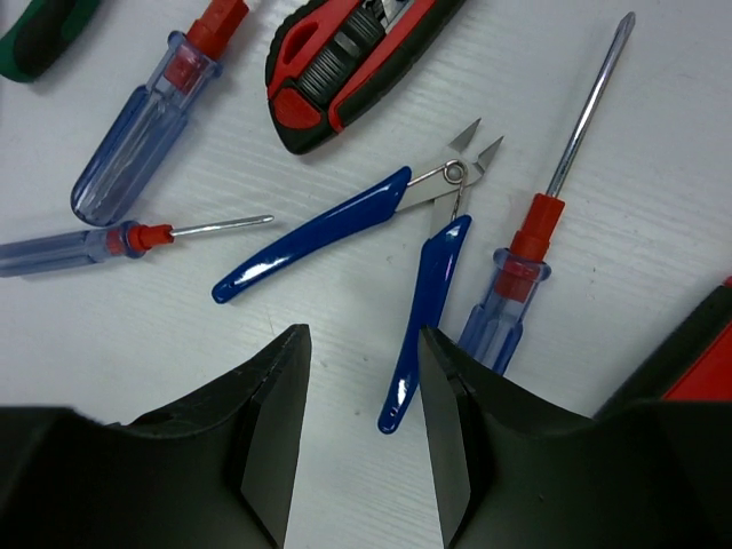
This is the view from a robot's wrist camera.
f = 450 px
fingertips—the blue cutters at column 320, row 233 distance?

4.3 cm.

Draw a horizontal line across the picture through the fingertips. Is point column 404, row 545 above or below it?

Below.

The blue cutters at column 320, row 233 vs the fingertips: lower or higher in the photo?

Higher.

